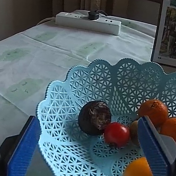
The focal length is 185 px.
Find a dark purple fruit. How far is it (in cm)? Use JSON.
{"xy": [94, 117], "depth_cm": 19.9}
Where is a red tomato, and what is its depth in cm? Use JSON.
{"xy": [117, 134], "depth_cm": 18.7}
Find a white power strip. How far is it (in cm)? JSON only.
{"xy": [88, 22], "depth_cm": 49.7}
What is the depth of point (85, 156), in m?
0.186
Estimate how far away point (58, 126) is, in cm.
18.9
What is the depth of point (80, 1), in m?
0.803
